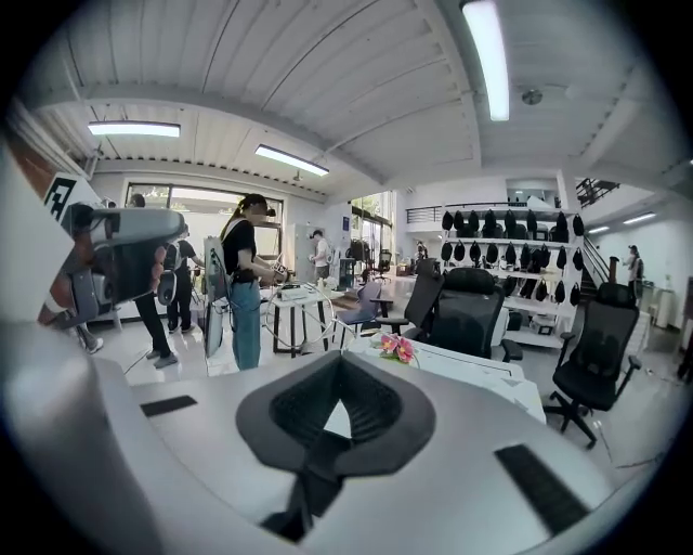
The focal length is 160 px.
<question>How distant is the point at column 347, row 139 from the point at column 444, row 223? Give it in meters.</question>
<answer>1.79 m</answer>
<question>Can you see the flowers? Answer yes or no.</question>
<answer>Yes</answer>
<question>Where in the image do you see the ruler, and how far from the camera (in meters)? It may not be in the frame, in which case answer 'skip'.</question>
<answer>skip</answer>
